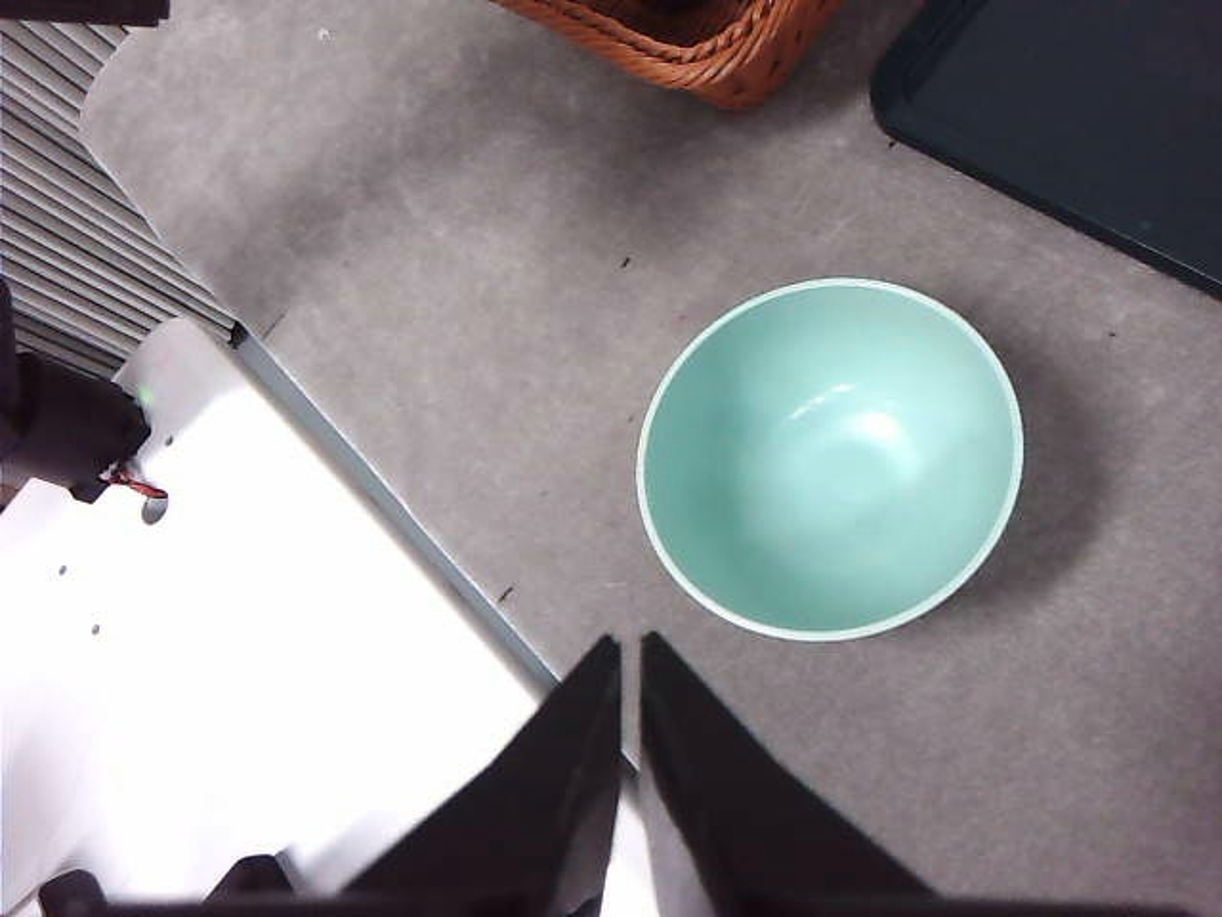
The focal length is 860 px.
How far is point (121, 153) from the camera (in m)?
0.584
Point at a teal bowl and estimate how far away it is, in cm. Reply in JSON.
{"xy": [829, 457], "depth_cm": 32.2}
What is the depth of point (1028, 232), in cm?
31.9
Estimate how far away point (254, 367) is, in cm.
47.0
